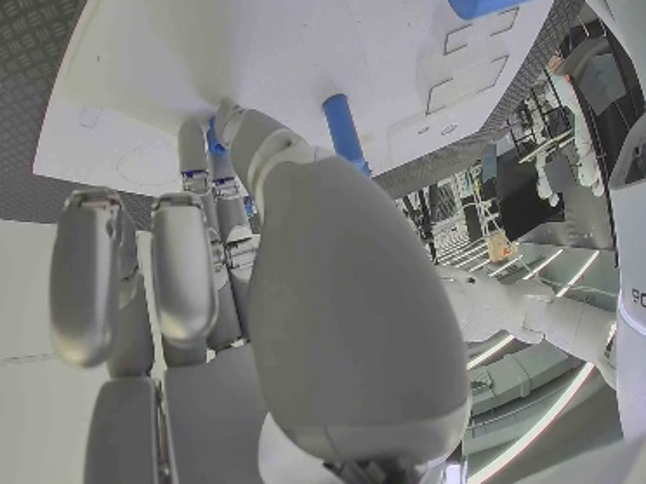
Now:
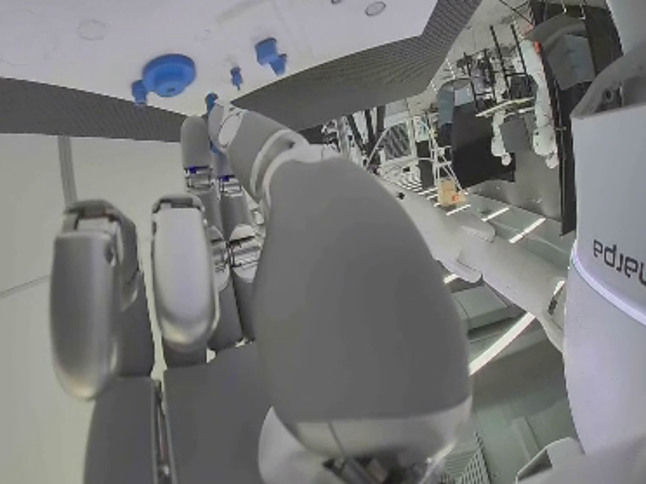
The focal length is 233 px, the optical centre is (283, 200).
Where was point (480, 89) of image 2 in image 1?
[519, 134]
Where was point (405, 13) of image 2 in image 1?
[469, 125]
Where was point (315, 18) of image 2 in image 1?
[402, 143]
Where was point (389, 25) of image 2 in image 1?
[456, 133]
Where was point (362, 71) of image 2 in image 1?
[425, 165]
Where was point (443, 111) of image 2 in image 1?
[487, 166]
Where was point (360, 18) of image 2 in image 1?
[436, 136]
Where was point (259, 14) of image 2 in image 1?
[362, 147]
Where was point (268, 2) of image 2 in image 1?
[371, 139]
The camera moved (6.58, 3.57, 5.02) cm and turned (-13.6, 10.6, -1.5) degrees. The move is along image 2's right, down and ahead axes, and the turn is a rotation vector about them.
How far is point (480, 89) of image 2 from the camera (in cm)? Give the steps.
Match in image 1: (519, 134)
Lens distortion: too large to triangulate
Depth by eye ≈ 174.6 cm
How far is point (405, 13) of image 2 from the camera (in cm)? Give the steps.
Match in image 1: (469, 125)
Lens distortion: too large to triangulate
Depth by eye ≈ 21.7 cm
